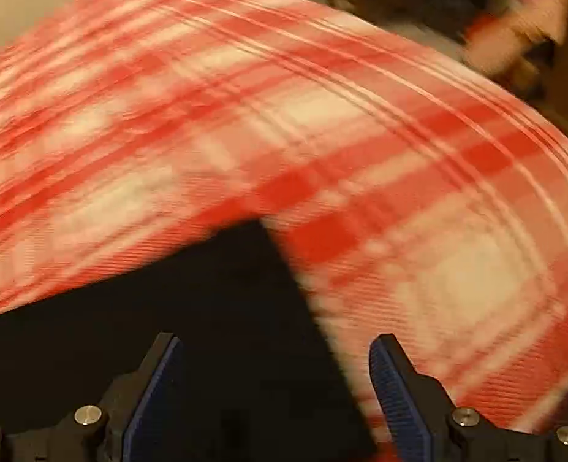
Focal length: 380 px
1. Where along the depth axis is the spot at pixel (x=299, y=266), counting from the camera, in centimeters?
19.6 cm.
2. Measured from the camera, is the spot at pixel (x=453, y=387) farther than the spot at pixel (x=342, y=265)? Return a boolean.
False
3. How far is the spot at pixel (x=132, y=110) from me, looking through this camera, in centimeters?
33.6 cm.
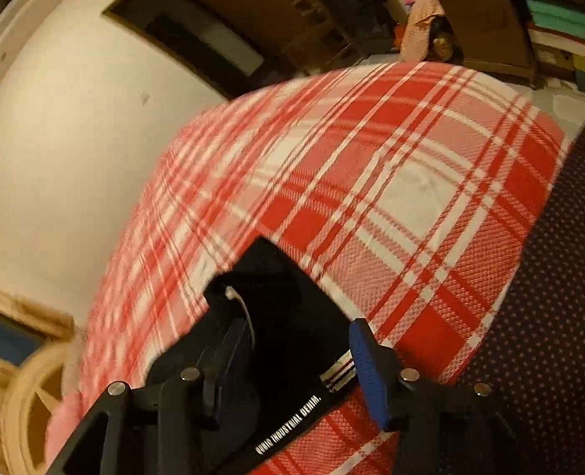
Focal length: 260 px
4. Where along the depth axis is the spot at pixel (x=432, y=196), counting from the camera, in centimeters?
13.6 cm.
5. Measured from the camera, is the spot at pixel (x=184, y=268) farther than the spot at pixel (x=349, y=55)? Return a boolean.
False
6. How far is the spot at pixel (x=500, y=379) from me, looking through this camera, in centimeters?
7.6 cm.
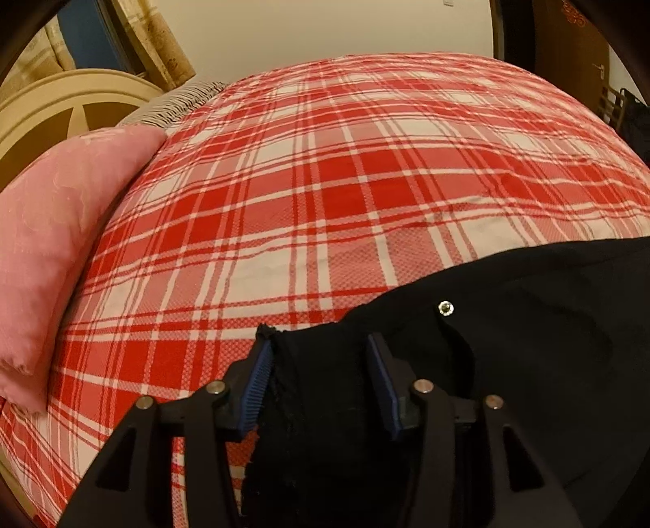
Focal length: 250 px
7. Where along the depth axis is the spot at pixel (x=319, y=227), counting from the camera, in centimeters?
17.3 cm.
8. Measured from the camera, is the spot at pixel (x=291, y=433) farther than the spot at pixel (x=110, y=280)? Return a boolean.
False
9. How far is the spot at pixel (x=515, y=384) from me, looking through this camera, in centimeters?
7.4 cm.
